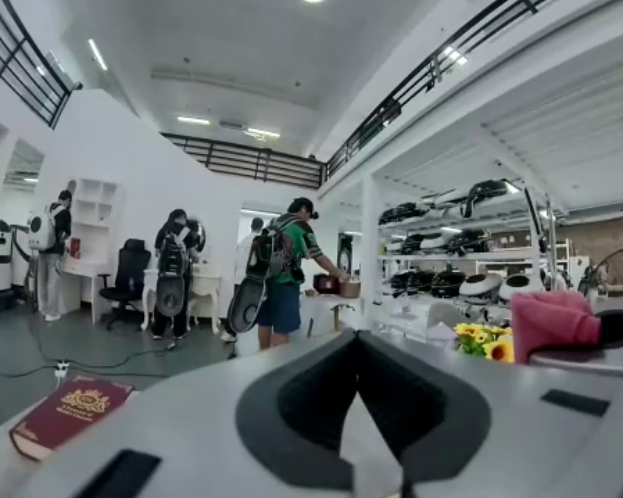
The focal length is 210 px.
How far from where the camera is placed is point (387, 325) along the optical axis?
2466 millimetres

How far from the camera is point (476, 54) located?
98.1 centimetres

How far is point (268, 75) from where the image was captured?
172.23 inches

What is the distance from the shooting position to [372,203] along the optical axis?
2895 mm

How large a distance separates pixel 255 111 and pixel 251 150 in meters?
1.503

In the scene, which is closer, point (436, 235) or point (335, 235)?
point (436, 235)

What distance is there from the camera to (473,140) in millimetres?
1691

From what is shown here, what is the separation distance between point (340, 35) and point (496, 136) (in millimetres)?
3580

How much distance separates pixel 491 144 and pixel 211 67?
6285 mm

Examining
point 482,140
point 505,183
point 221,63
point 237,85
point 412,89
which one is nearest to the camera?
point 505,183

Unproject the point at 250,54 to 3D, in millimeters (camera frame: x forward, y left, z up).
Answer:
(3729, 1637, 4414)

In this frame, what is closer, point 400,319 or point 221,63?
point 400,319

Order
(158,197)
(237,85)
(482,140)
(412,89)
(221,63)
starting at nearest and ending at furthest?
(482,140), (412,89), (158,197), (221,63), (237,85)

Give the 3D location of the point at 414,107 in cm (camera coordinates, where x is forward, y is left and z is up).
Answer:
(182.1, -108.6, 157.4)

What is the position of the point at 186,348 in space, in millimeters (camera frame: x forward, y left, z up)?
(2192, 1438, -1132)

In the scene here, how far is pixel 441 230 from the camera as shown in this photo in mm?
1873

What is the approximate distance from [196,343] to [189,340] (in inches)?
5.04

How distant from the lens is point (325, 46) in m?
3.265

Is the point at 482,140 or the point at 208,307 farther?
the point at 208,307

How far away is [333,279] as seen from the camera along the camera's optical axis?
7.172 feet

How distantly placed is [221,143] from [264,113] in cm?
170.9

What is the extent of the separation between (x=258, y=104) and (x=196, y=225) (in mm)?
4374

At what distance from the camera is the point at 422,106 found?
1.696 m
